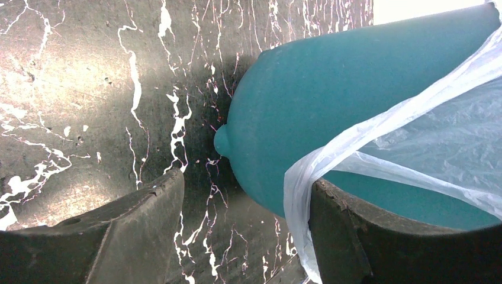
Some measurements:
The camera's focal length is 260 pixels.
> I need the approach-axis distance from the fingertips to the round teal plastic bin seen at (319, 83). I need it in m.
0.077 m
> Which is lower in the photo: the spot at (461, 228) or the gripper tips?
The spot at (461, 228)
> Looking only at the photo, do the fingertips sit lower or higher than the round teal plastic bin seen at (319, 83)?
Lower
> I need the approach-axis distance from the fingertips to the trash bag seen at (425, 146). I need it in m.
0.014 m
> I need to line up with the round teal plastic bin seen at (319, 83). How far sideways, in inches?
2.3 in right
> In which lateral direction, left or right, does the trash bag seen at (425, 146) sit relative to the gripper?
Right
